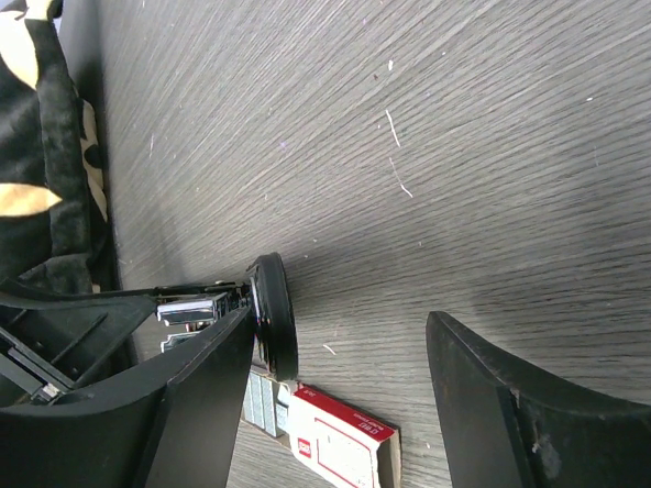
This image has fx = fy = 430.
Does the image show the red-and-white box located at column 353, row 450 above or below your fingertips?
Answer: below
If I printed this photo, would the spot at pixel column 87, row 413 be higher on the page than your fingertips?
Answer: no
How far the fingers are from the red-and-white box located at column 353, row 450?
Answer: approx 8.2 centimetres
